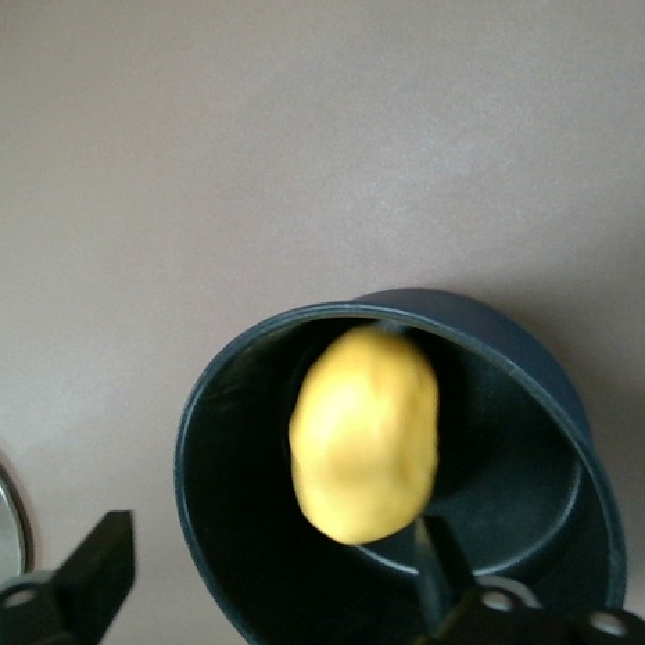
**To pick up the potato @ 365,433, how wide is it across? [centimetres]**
5.8 cm

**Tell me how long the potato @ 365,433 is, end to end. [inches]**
3.3 in

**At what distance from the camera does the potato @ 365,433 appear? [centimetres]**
19.7 cm

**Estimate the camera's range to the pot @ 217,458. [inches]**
9.5 in

